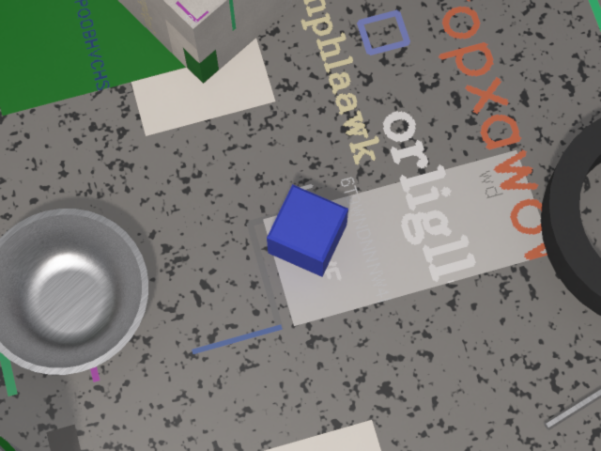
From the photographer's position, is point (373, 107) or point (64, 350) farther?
point (373, 107)

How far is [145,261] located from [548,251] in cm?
19.1

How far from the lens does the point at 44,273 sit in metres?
0.628

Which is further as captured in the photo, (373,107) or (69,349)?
(373,107)

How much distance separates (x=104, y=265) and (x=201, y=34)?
0.117 metres

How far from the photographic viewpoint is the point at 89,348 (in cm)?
61.4

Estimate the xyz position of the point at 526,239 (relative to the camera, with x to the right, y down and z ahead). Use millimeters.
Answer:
(108, 7, 637)

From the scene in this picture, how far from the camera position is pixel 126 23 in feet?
2.203

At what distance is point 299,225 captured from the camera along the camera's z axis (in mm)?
609

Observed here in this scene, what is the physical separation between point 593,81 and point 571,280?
108mm

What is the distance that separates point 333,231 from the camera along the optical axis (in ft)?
1.996

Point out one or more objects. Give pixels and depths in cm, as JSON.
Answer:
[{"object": "cube", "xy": [307, 230], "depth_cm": 60.9}]

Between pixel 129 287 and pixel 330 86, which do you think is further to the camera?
pixel 330 86

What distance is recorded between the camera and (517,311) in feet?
2.054

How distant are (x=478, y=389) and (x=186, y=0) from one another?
0.223 m

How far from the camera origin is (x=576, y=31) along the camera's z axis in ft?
2.195

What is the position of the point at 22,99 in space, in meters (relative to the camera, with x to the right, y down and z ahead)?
(-0.138, -0.062, 0.659)

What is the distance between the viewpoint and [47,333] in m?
0.620
